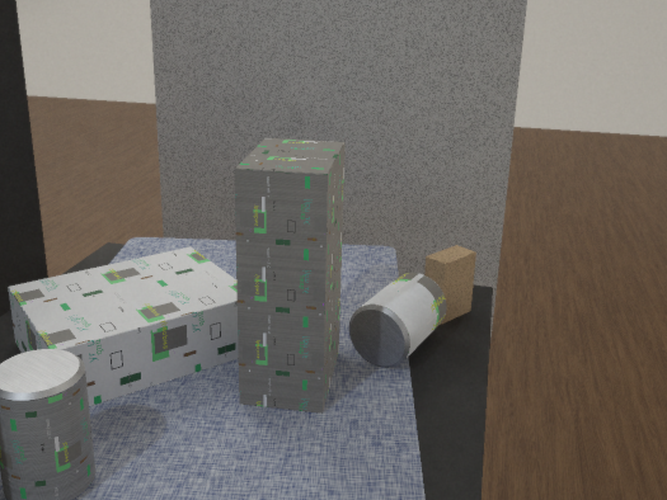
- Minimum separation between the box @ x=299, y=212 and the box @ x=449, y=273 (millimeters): 142 millimeters
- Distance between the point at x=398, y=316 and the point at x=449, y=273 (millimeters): 136 millimeters
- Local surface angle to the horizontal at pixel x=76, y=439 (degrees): 90°
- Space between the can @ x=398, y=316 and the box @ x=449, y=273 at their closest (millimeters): 23 millimeters
